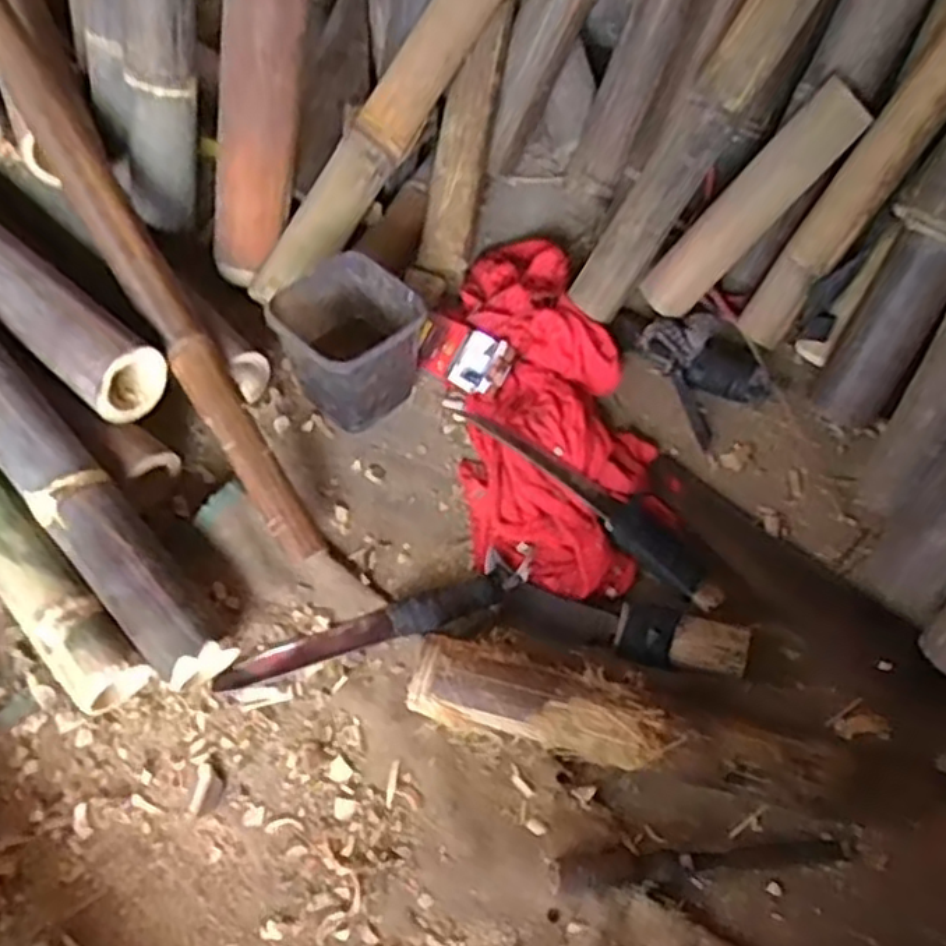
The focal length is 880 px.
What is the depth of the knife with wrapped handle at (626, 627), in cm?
77.0
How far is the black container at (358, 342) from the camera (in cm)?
84.4
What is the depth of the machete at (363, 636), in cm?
76.6
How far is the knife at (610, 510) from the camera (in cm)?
83.5
